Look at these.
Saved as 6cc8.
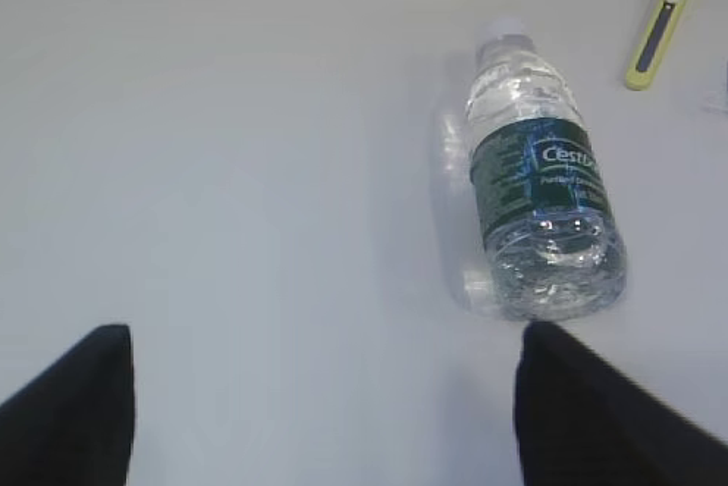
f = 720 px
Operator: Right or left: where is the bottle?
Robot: Right.
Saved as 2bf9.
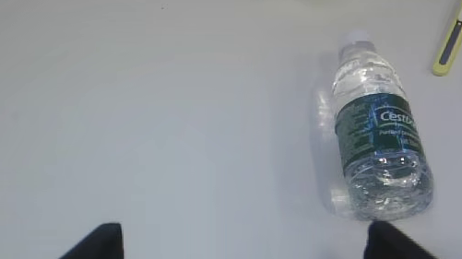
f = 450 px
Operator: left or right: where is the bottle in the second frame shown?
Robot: Right.
